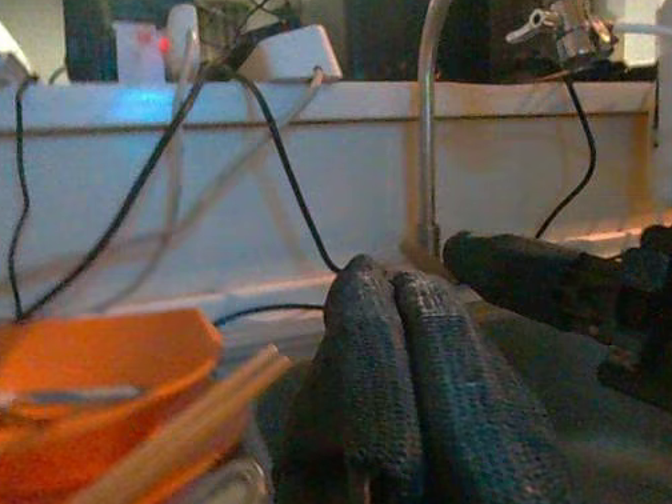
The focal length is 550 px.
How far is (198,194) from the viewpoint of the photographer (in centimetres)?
47.9

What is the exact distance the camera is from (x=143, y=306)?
484 millimetres

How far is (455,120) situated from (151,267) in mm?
336

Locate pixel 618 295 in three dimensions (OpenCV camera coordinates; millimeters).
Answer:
(97, 15, 184)

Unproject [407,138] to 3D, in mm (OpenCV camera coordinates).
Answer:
(73, -115, 548)

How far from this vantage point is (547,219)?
0.642 meters

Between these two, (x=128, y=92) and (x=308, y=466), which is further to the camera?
(x=128, y=92)

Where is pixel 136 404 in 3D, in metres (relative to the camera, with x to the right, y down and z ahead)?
(-0.102, 0.078, 0.279)

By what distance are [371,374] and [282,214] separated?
0.455 metres

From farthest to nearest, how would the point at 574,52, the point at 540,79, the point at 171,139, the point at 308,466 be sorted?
the point at 540,79, the point at 171,139, the point at 574,52, the point at 308,466

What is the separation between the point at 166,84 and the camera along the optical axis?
450mm

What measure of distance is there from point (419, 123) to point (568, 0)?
0.213 meters

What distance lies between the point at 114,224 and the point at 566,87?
0.502m

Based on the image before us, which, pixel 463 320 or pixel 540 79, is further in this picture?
pixel 540 79

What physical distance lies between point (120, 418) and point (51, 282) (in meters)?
0.223

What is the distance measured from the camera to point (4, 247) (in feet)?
1.406

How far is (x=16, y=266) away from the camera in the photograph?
1.426ft

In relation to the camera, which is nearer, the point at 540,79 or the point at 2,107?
the point at 2,107

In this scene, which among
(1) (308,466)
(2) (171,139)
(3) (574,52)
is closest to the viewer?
(1) (308,466)

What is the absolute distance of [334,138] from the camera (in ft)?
1.695

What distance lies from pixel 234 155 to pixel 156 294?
14.2 centimetres

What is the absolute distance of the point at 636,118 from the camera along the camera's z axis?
66.7 centimetres

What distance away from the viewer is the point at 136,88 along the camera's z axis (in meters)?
0.444
